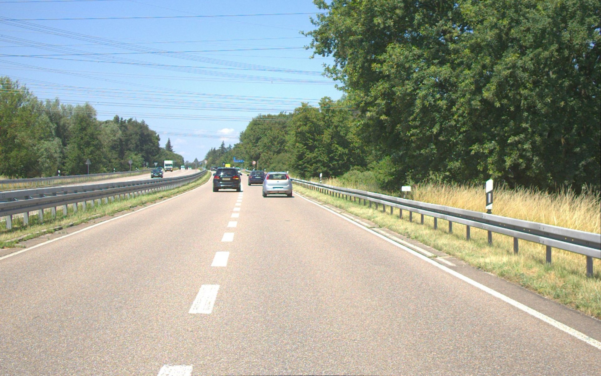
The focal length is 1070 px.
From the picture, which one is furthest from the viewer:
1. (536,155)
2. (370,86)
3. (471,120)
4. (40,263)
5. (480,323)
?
(370,86)

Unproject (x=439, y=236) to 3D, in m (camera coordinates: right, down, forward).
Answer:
(3.14, 1.16, 23.97)

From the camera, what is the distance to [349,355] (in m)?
8.90

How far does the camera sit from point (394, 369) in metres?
8.35

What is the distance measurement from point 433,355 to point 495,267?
7.75 m

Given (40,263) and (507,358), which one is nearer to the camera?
(507,358)

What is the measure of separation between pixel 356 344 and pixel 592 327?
2634 millimetres

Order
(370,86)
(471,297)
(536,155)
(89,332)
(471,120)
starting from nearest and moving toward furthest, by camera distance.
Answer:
1. (89,332)
2. (471,297)
3. (536,155)
4. (471,120)
5. (370,86)

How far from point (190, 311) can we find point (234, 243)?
35.2ft

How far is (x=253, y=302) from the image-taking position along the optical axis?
12.5 metres

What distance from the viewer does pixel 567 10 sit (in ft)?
114

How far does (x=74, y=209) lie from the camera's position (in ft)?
113

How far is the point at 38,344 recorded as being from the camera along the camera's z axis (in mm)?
9490

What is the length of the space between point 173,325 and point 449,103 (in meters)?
30.6

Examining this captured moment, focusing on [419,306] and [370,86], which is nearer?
[419,306]

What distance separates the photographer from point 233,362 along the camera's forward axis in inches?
337

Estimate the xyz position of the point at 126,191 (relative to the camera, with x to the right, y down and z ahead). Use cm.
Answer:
(-718, 32, 4483)

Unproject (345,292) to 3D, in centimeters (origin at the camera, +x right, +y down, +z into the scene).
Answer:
(60, 138, 1382)

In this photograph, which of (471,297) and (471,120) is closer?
(471,297)

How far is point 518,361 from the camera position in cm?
877

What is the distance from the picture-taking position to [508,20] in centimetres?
3773

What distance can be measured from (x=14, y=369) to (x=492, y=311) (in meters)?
5.62

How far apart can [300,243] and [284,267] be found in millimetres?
5519
